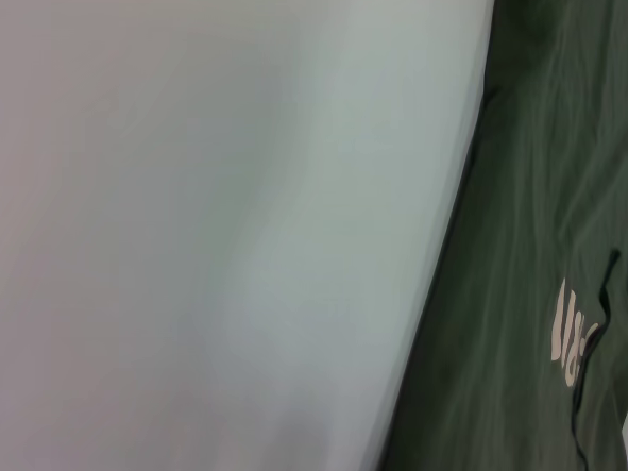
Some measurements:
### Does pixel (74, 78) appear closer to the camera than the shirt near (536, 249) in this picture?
yes

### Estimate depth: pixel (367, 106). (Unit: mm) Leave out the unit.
179

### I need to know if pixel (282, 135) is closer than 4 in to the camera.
no

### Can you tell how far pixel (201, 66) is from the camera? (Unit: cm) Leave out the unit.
12.3

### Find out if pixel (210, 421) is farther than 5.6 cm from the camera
yes

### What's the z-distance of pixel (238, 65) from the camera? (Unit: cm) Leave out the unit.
13.3

